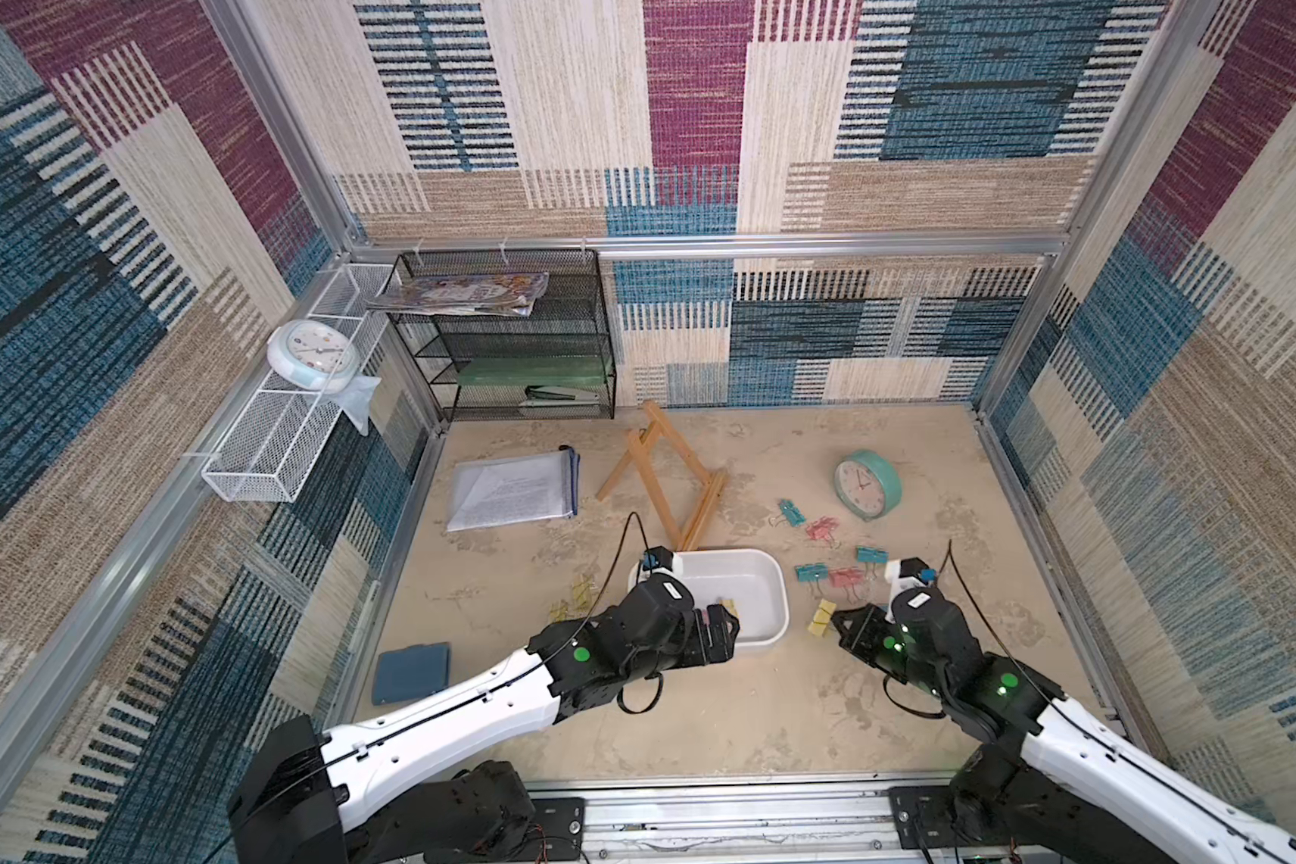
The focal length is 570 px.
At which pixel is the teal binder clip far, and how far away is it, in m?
(792, 514), 1.044 m
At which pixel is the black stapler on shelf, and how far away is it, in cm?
(537, 396), 112.7 cm
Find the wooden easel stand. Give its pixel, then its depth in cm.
(639, 441), 87.4 cm
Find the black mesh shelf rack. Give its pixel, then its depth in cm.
(478, 366), 111.6 cm
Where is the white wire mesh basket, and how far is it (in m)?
(321, 356), 0.768 m
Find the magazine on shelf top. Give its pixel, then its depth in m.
(499, 294), 0.879 m
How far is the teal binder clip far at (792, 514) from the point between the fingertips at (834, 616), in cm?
26.6
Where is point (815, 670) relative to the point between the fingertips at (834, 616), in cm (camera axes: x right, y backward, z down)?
-1.1, -7.3, 10.2
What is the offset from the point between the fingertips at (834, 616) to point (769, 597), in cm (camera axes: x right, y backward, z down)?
-7.3, -13.5, 0.4
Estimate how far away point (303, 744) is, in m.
0.425
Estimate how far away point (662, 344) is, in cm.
113.7
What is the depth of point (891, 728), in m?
0.828
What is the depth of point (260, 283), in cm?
76.6
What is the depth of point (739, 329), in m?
1.114
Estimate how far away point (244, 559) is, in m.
0.733
